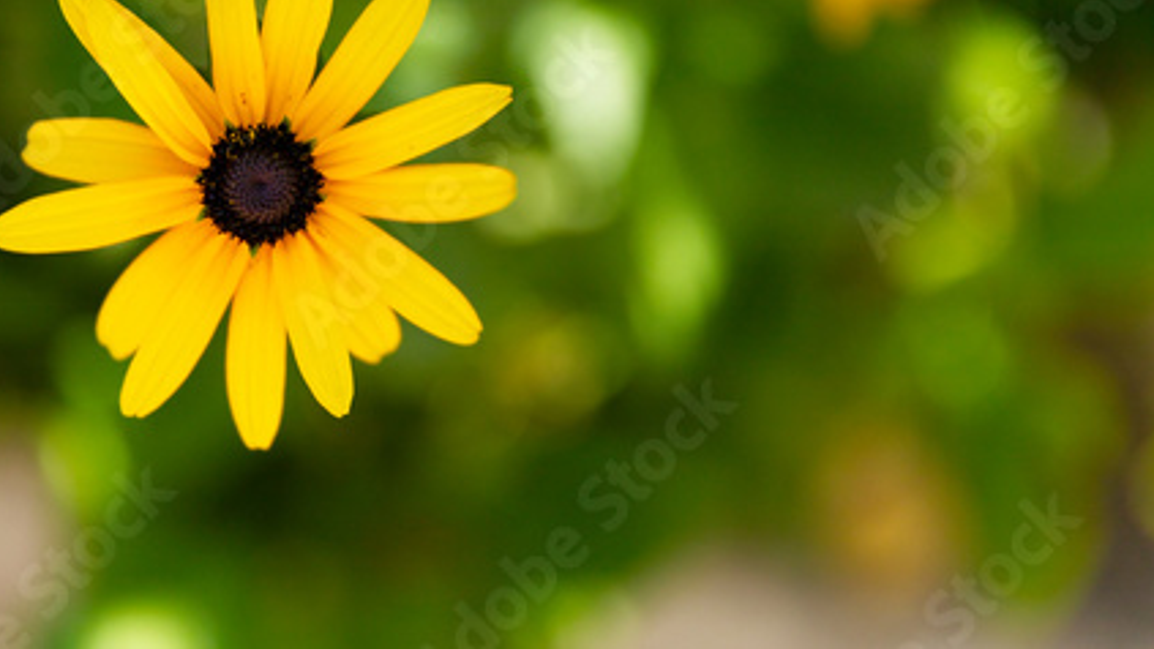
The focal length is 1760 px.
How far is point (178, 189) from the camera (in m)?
0.230
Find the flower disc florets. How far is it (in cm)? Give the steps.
Location: (260, 184)
Endpoints: (225, 233), (296, 134)
Size in the image = √((296 − 225)² + (233 − 134)²) = 122 px
True size ≈ 1.6 cm
Distance = focal length × true size ÷ size in the image = 1760 × 1.6 ÷ 122 = 23.1 cm
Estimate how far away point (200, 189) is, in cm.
23.4
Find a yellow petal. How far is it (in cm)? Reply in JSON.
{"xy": [301, 6], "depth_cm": 21.4}
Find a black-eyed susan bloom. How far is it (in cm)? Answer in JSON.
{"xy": [263, 184], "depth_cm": 23.7}
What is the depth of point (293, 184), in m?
0.237
